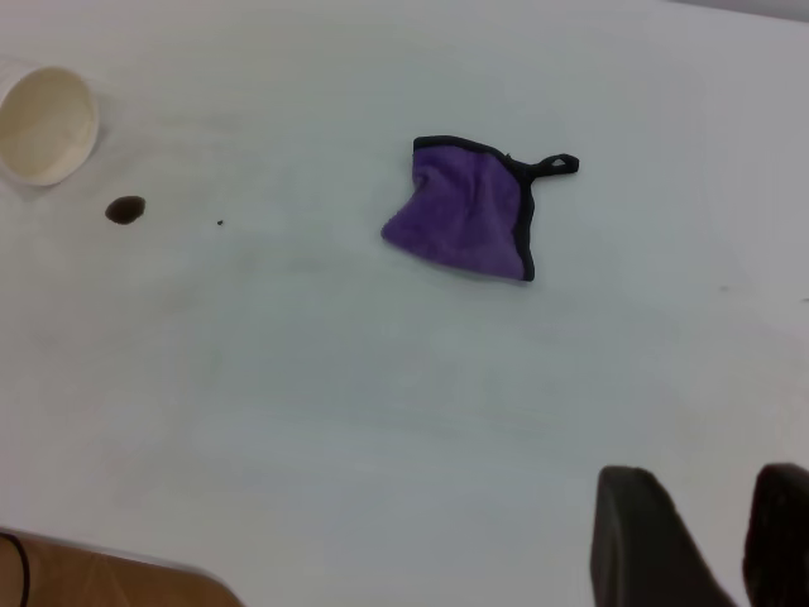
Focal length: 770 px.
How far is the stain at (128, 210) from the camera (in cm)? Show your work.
True span: about 2.7 cm
Edges: (106, 210), (143, 210)
Apparent span = 143 - 106 = 37 px
Distance = focal length * true span / apparent span = 770 * 2.7 / 37 = 56.2 cm
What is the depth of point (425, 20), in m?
0.689
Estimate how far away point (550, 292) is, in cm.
54.5
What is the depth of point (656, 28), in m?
0.687
